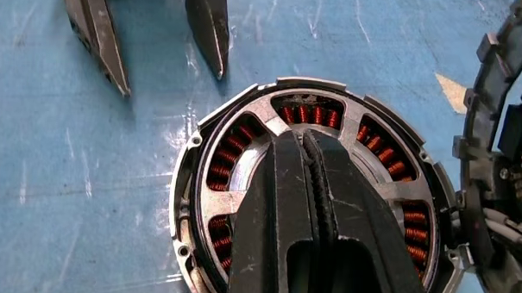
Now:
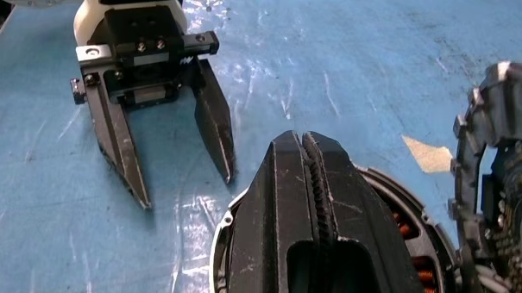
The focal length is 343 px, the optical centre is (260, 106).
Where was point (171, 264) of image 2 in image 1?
hidden
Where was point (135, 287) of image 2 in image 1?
[140, 192]
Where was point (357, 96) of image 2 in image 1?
[390, 26]
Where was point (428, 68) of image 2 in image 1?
[467, 7]
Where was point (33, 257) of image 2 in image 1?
[24, 149]
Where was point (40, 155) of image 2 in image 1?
[32, 41]
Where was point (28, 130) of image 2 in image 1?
[17, 12]
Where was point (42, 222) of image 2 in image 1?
[34, 114]
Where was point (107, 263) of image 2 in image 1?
[108, 164]
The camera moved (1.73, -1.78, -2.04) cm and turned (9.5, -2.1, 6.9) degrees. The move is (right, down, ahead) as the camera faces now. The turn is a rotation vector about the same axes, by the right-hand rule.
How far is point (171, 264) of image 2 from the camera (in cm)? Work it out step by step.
Match in image 1: hidden, so can't triangulate
Estimated depth ≈ 15.0 cm
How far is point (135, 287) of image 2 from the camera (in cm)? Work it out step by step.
Match in image 1: (140, 192)
Lens distortion: small
With the camera's turn undone = (140, 192) rotated by (-9.5, 2.1, -6.9) degrees = (162, 268)
Disparity in x = 162 - 135 = 27 px
Pixels from centre = 162 - 260 = -98 px
Depth = (focal length × move right - pixels from centre × move ahead) / disparity = (343 × 1.73 - (-98) × (-2.04)) / 27 = (593.39 - 199.92) / 27 = 393.47 / 27 = 14.6 cm
